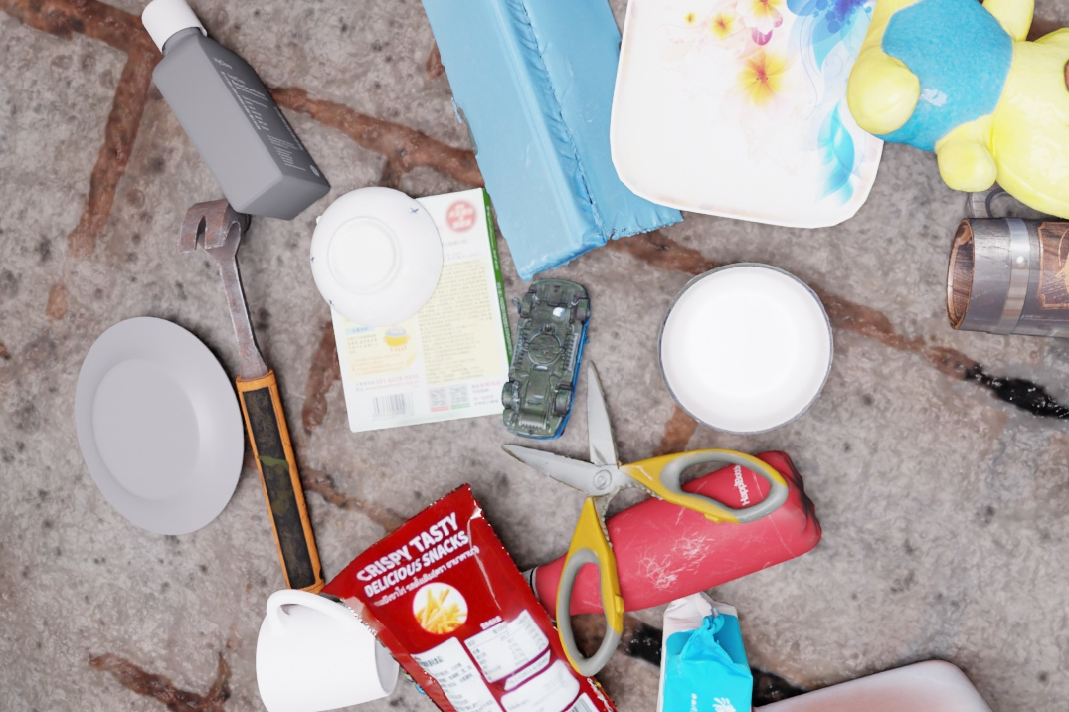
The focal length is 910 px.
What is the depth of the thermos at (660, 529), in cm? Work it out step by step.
Opposite edges: (535, 593), (805, 495)
Physical size parallel to the image plane ≈ 20.6 cm
Apparent size = sqrt((805 - 535)^2 + (593 - 495)^2) = 287 px
Distance = focal length * physical size / apparent size = 910 * 20.6 / 287 = 65.3 cm
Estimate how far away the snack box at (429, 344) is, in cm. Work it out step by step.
Opposite edges: (420, 197), (452, 420)
Physical size parallel to the image plane ≈ 17.2 cm
Apparent size = sqrt((452 - 420)^2 + (420 - 197)^2) = 225 px
Distance = focal length * physical size / apparent size = 910 * 17.2 / 225 = 69.6 cm
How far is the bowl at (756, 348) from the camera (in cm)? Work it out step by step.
Opposite edges: (658, 348), (834, 347)
Physical size parallel to the image plane ≈ 12.2 cm
Apparent size = sqrt((834 - 658)^2 + (348 - 347)^2) = 176 px
Distance = focal length * physical size / apparent size = 910 * 12.2 / 176 = 63.1 cm
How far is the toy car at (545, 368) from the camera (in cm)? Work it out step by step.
Opposite edges: (558, 279), (531, 438)
Physical size parallel to the image plane ≈ 11.8 cm
Apparent size = sqrt((558 - 531)^2 + (438 - 279)^2) = 161 px
Distance = focal length * physical size / apparent size = 910 * 11.8 / 161 = 66.7 cm
